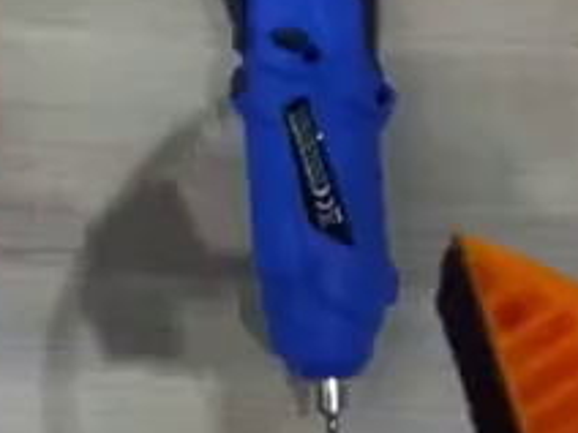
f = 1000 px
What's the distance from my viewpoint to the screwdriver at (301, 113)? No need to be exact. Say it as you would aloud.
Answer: thirty-three centimetres
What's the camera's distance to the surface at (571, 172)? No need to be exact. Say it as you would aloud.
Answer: thirty-eight centimetres
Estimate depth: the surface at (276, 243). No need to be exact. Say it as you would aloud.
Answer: thirty-four centimetres
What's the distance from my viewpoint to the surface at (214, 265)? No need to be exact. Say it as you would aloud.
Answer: thirty-eight centimetres
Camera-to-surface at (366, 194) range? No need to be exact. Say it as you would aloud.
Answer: thirty-four centimetres
